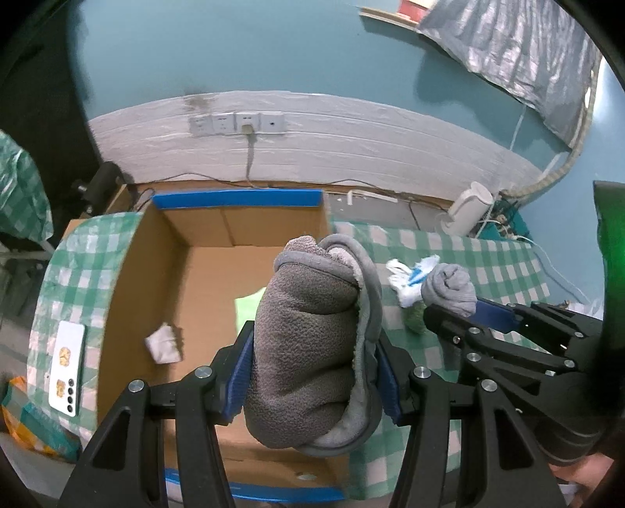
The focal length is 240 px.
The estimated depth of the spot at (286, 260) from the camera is 106 mm.
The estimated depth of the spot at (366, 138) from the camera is 750 mm.
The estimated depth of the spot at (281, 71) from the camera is 540 mm.
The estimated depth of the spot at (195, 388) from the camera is 66 mm.
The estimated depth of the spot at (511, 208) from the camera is 916 mm.
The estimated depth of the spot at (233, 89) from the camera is 577 mm.
